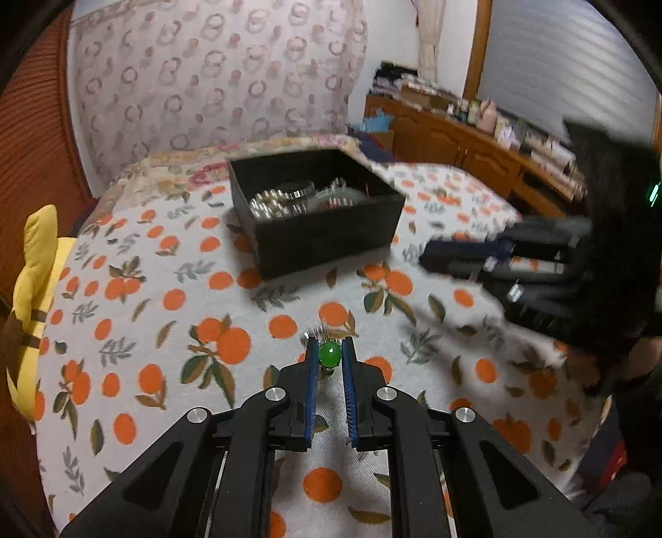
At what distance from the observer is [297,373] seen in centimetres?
9.3

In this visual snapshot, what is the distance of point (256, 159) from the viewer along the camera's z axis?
236 millimetres

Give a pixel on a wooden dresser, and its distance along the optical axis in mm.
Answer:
[476,153], 1166 mm

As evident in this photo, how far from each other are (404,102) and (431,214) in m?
1.809

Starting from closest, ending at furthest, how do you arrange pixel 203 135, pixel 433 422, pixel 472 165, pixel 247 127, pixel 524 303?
pixel 433 422
pixel 524 303
pixel 472 165
pixel 203 135
pixel 247 127

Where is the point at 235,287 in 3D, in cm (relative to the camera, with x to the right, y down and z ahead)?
(-7.4, 0.5, 18.9)

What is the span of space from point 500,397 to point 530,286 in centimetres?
9.8

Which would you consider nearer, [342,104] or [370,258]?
[370,258]

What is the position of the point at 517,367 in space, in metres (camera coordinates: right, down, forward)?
(0.155, 0.071, 0.161)

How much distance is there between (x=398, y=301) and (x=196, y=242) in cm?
19.2

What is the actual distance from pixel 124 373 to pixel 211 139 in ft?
6.676

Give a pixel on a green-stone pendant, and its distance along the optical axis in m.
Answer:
[330,355], 0.122 m

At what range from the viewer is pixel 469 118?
1.356 meters

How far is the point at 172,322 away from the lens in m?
0.161

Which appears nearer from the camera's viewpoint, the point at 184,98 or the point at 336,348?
the point at 336,348

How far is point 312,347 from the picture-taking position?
0.113m

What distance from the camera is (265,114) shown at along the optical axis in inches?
64.69

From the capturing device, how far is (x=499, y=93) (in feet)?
3.771

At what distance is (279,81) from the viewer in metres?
1.480

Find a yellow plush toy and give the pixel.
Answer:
(35, 265)

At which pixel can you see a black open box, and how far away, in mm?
(327, 237), 192 mm
